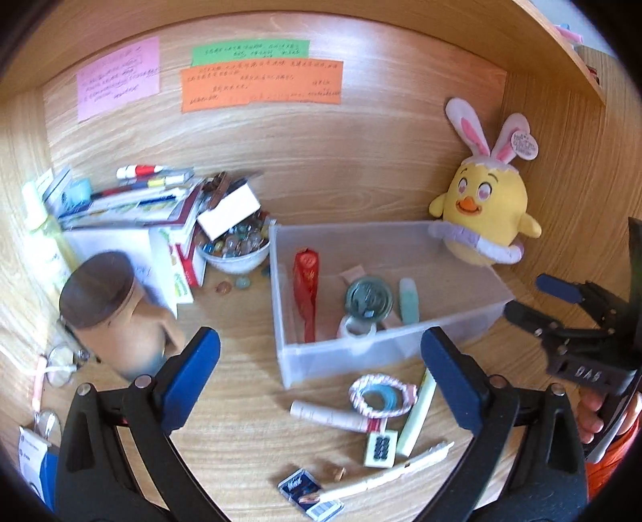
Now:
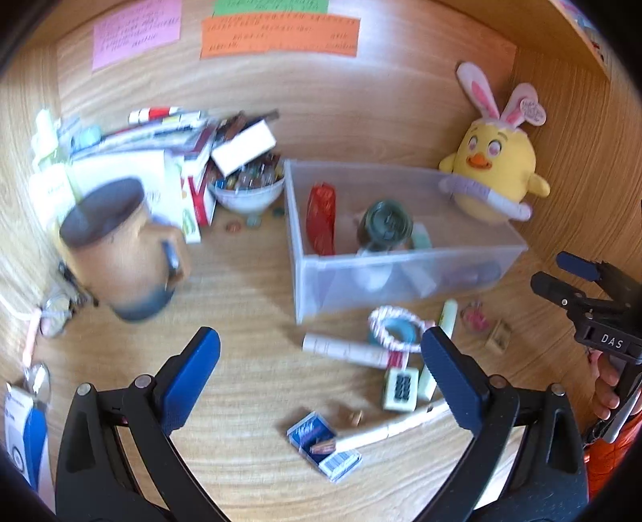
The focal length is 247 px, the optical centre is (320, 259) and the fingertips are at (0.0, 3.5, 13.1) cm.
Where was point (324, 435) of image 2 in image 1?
[310, 488]
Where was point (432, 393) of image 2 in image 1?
[410, 450]
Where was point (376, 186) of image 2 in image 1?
[363, 241]
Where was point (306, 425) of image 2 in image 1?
[294, 479]
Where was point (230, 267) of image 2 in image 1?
[222, 331]
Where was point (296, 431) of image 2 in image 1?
[286, 484]
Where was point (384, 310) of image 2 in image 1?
[365, 379]
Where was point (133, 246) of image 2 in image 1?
[129, 324]
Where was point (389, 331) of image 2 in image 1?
[368, 401]
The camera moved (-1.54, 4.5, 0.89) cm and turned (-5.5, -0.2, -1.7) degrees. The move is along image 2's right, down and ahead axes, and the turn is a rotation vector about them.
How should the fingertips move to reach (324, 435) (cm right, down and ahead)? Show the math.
In image 1: (310, 488)
Lens distortion: too large to triangulate
Depth ≈ 14.1 cm
Right of the camera ≈ 0.3 cm
Down from the camera ≈ 12.3 cm
From the fingertips = (right, down, depth) − fingertips = (0.3, 12.3, 14.1) − (0.0, 3.5, 13.1) = (0.3, 8.8, 1.0) cm
Is that point where the fingertips would close? no
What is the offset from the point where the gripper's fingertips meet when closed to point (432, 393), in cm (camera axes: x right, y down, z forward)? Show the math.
In image 1: (410, 450)
Lens distortion: too large to triangulate
Depth ≈ 16.1 cm
Right of the camera ≈ 8.9 cm
Down from the camera ≈ 10.6 cm
From the fingertips = (right, down, depth) − fingertips = (8.9, 10.6, 16.1) − (0.0, 3.5, 13.1) = (8.9, 7.1, 3.0) cm
Is that point where the fingertips would close? no
